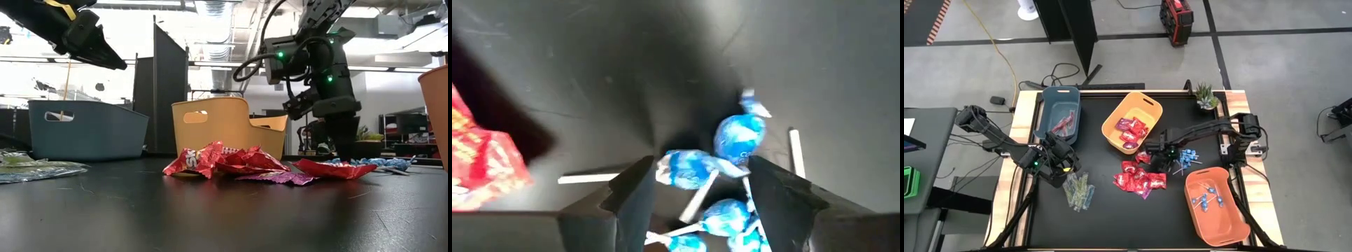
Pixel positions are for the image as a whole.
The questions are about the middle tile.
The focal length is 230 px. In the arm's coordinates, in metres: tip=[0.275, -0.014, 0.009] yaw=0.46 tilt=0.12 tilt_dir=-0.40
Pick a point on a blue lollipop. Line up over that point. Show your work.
Blue lollipop: at (690, 168)
Spot straight below the gripper: (701, 165)
Gap right in the image ≈ -0.006 m
Gap up in the image ≈ 0.003 m
Image right, in the arm's axes = (cos(yaw), sin(yaw)) = (cos(0.46), sin(0.46)) = (0.896, 0.444)
Image up, in the arm's axes = (-sin(yaw), cos(yaw)) = (-0.444, 0.896)
Move = gap right * image right + gap up * image up = -0.006 * (0.896, 0.444) + 0.003 * (-0.444, 0.896) = (-0.007, 0.000) m
Goal = tip + move = (0.275, -0.014) + (-0.007, 0.000) = (0.268, -0.014) m
Length of the move = sqrt((-0.007)^2 + 0.000^2) = 0.007 m
Lined up already (within 0.02 m)? 0.007 < 0.02, so yes
